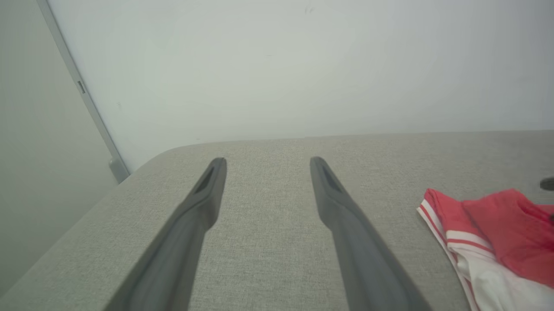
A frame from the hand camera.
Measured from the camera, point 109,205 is 34.4 centimetres away.
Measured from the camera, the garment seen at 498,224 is 16.3 centimetres away.
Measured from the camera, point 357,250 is 6.1 centimetres away.
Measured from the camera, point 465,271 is 17.4 centimetres away.
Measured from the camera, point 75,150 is 65.5 centimetres away.
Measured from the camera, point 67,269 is 23.8 centimetres away.
